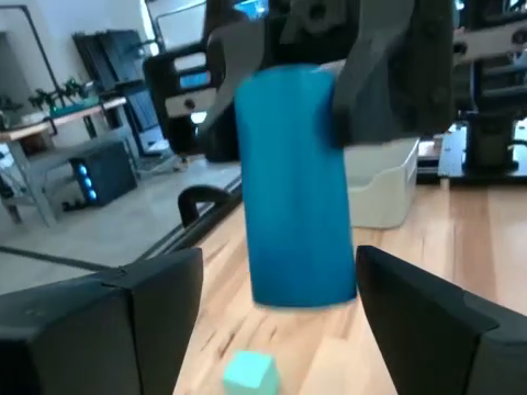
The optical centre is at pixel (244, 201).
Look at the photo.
Give the position of the blue cylinder in the camera frame (x right, y down, z forward), in inches.
=> [0.5, -0.2, 3.7]
